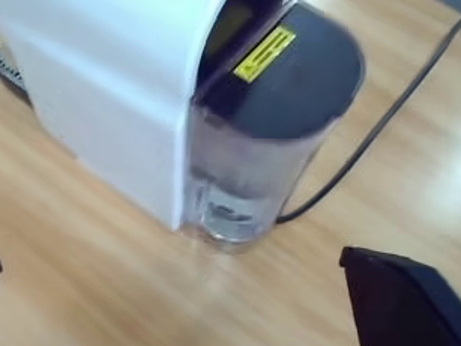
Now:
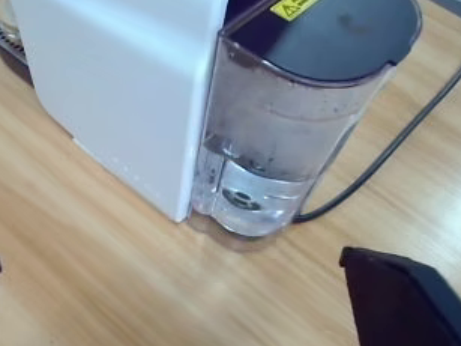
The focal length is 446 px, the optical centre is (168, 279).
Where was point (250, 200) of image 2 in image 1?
[233, 214]
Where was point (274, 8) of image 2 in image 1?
[236, 70]
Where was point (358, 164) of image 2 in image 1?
[334, 162]
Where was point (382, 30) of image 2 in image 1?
[331, 82]
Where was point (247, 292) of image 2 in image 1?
[236, 290]
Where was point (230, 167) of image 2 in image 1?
[213, 192]
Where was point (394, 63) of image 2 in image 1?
[340, 114]
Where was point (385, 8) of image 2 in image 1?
[334, 58]
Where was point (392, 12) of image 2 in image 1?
[339, 64]
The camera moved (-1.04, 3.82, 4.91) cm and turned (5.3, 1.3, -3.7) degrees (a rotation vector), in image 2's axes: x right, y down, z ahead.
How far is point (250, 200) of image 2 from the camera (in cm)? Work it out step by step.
Match in image 1: (233, 214)
Lens distortion: small
Corrected for the turn = (233, 214) rotated by (-5.3, -1.3, 3.7) degrees = (225, 260)
Shift in y = 260 − 200 = 60 px
Pixels from centre = 260 − 279 = -19 px
Depth = (focal length × move down − pixels from centre × move ahead) ÷ shift = (446 × 3.82 − (-19) × 4.91) ÷ 60 = (1703.72 − (-93.29)) ÷ 60 = 1797.01 ÷ 60 = 30.0 cm
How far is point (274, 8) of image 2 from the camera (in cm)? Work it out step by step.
Match in image 1: (236, 70)
Lens distortion: small
Corrected for the turn = (236, 70) rotated by (-5.3, -1.3, 3.7) degrees = (235, 123)
Shift in y = 123 − 8 = 115 px
Pixels from centre = 123 − 279 = -156 px
Depth = (focal length × move down − pixels from centre × move ahead) ÷ shift = (446 × 3.82 − (-156) × 4.91) ÷ 115 = (1703.72 − (-765.96)) ÷ 115 = 2469.68 ÷ 115 = 21.5 cm
